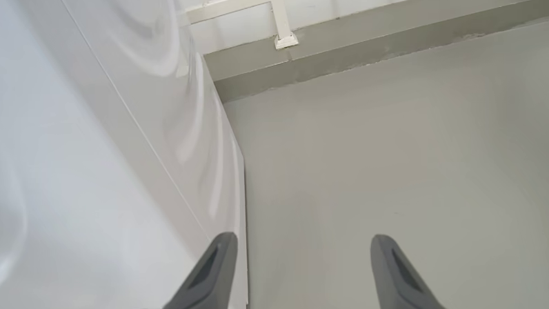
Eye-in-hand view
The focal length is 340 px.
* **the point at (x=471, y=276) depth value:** 44.4 cm.
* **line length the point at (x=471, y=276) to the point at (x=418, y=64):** 66.0 cm.
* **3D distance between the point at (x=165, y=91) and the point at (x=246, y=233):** 30.7 cm.
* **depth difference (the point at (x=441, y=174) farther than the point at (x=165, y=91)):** 21.3 cm.
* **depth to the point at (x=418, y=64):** 94.3 cm.
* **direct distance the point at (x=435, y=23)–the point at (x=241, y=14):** 56.1 cm.
